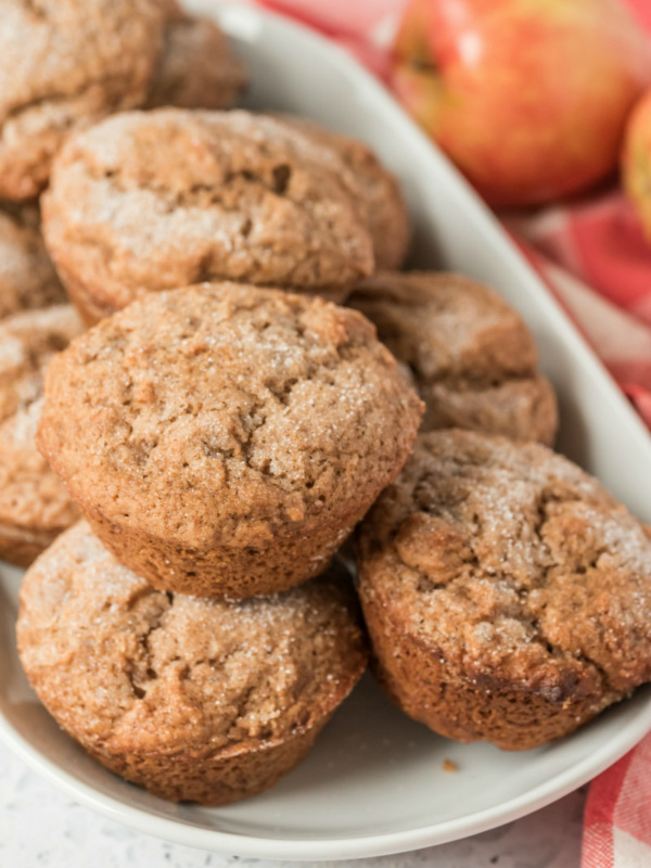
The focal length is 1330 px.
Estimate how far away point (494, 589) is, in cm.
26.5
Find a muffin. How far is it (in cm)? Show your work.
Location: (227, 433)
Edges: (41, 446), (419, 420)
Size in the image = √((419 − 41)² + (446 − 420)²) = 379 px
Actual size ≈ 7.4 cm
Depth = focal length × actual size ÷ size in the image = 1330 × 7.4 ÷ 379 = 26.0 cm
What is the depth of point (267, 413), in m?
0.259
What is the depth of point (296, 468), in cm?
25.2
